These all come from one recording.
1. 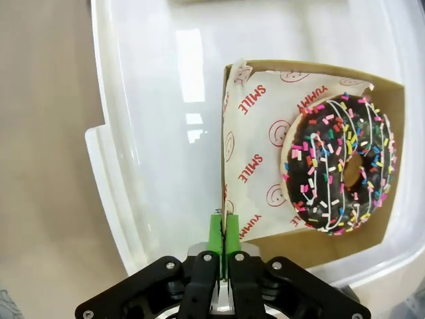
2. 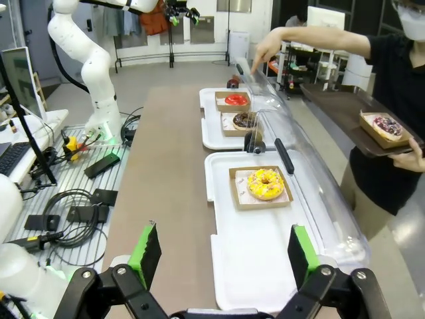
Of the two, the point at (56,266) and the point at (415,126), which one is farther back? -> the point at (56,266)
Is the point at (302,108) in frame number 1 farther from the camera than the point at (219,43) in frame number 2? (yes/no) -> no
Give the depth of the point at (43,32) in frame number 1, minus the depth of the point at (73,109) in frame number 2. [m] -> -2.700 m
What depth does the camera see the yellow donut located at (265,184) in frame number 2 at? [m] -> approx. 0.596 m
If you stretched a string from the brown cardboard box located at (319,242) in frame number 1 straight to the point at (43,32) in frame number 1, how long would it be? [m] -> approx. 0.283 m
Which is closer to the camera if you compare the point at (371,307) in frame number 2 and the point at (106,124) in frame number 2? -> the point at (371,307) in frame number 2
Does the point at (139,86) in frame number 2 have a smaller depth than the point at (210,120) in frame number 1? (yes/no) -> no
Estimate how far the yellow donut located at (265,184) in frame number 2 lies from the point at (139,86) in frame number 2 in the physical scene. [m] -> approx. 2.988 m
